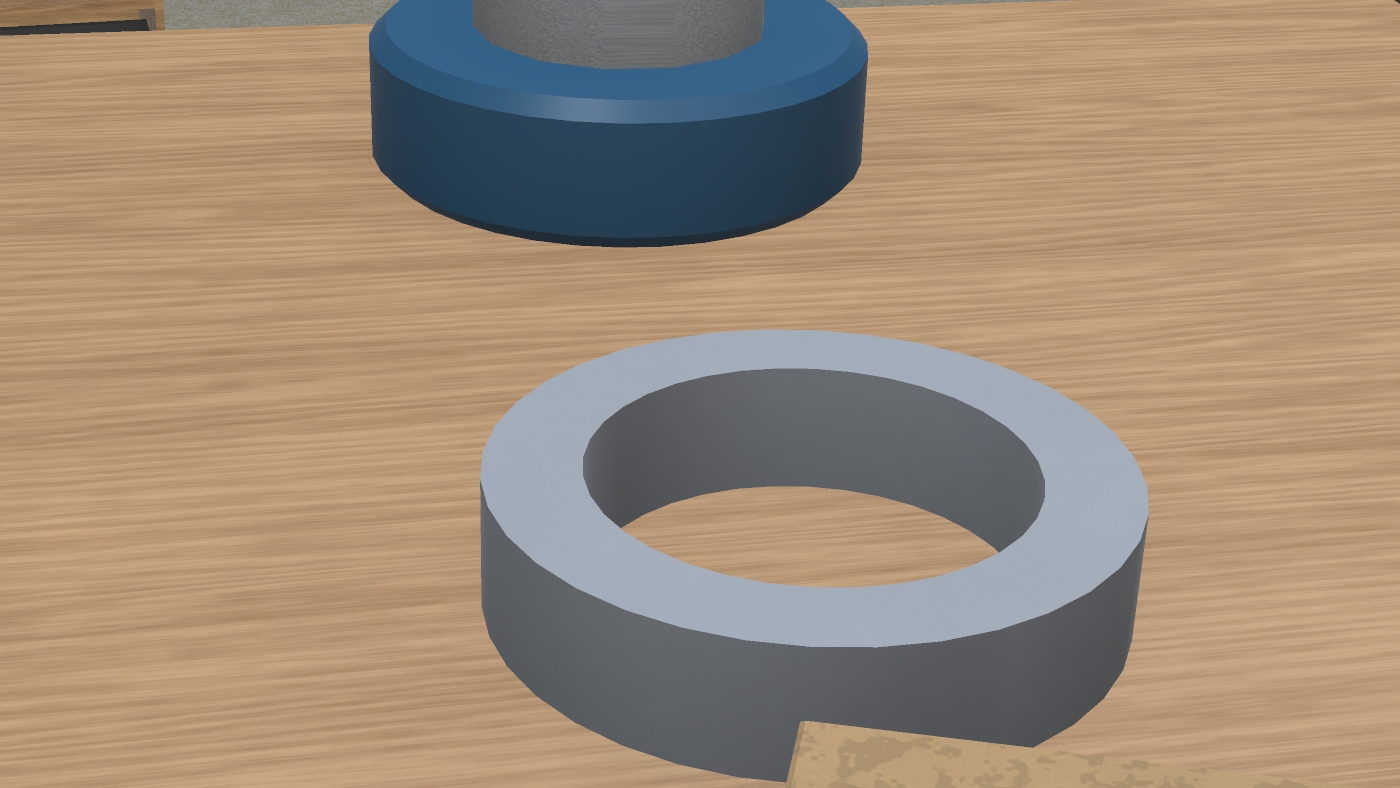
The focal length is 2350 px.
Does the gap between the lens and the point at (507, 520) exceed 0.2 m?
Yes
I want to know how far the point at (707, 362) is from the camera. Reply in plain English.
That's 0.421 m.
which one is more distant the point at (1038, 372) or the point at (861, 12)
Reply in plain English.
Looks like the point at (861, 12).
